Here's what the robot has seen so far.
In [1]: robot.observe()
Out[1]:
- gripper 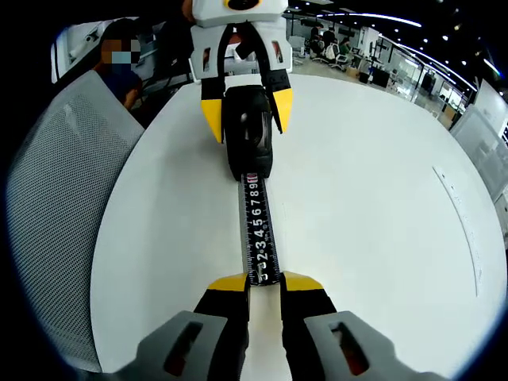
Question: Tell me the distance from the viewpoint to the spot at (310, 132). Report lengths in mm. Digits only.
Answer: 236

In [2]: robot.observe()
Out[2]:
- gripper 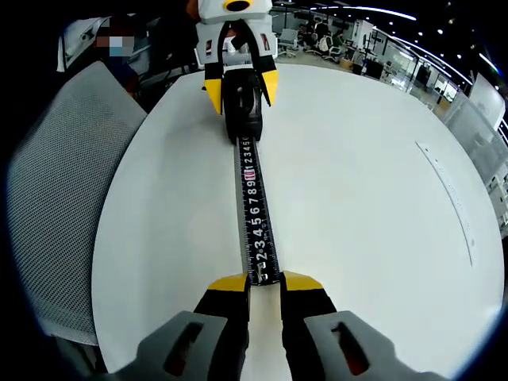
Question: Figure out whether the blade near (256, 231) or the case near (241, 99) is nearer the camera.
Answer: blade

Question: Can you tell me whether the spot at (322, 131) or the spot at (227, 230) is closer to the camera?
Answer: spot at (227, 230)

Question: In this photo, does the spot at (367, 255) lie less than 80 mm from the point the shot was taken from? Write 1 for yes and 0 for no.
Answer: 0

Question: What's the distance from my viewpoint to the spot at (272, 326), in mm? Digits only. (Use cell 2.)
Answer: 102

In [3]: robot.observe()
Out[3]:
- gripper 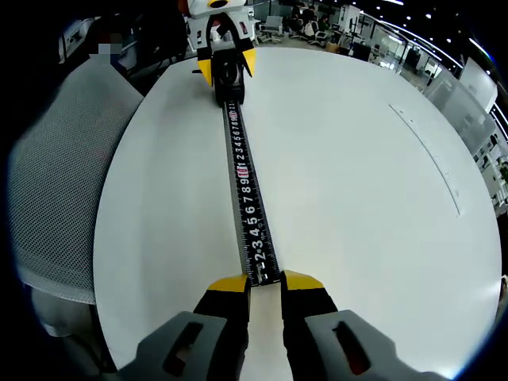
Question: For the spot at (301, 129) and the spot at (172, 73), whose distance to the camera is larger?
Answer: spot at (172, 73)

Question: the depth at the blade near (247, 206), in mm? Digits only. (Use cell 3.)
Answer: 138

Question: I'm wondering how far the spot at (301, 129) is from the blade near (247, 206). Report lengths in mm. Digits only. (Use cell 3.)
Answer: 135

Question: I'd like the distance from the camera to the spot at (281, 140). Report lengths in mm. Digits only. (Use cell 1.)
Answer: 223

